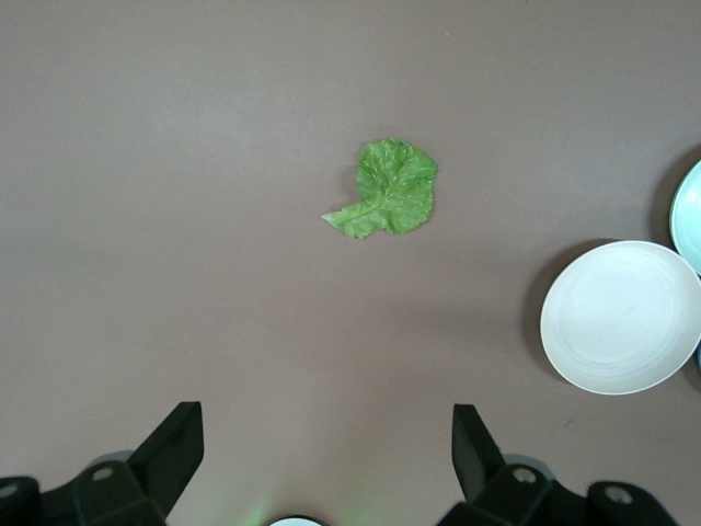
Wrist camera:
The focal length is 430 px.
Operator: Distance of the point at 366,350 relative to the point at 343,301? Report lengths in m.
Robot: Around 0.083 meters
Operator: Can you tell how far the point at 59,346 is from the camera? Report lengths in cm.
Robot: Around 66.9 centimeters
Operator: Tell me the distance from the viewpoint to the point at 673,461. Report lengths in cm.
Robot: Around 65.8 centimeters
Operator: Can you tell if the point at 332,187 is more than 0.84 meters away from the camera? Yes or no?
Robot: No
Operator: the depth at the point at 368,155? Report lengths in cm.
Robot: Around 58.3 centimeters
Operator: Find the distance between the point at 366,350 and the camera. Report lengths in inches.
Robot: Around 25.5 inches
